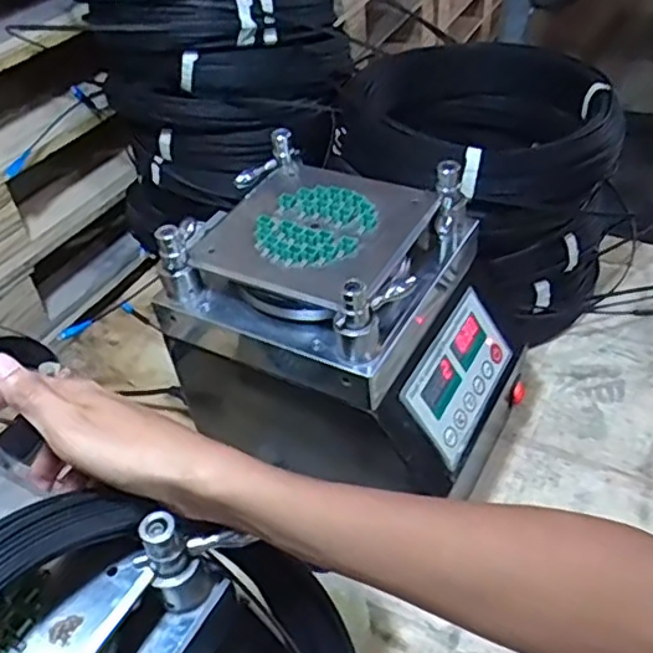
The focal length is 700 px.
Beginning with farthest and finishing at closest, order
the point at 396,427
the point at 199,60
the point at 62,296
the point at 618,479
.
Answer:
the point at 62,296 > the point at 199,60 > the point at 618,479 > the point at 396,427

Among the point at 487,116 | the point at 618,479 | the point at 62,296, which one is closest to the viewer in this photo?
the point at 618,479

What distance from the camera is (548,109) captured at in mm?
859

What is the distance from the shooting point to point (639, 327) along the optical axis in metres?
0.85

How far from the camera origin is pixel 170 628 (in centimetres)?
39.4

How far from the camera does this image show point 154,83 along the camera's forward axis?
0.82m

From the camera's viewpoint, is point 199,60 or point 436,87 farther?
point 436,87

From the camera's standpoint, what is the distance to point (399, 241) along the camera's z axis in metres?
0.59

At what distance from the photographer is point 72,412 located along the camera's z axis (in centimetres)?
38.0

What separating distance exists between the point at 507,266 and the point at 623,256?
10.74 inches

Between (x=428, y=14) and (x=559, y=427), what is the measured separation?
1.46 metres

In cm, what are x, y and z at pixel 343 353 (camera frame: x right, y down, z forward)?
(1.3, 2.1, 53.9)

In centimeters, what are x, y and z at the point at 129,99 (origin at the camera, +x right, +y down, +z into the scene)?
(-23.8, -27.4, 84.4)

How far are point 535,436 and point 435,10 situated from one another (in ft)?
4.90

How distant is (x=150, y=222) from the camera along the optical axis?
951 mm

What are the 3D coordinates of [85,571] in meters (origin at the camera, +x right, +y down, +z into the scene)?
(-0.133, 0.135, 0.385)

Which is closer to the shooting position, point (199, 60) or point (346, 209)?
point (346, 209)

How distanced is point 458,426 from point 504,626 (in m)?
0.27

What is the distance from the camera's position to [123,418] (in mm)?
380

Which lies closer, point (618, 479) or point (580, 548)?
point (580, 548)

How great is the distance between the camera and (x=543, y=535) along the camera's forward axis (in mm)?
364

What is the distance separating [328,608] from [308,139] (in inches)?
21.98

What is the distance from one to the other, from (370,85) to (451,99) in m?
0.22
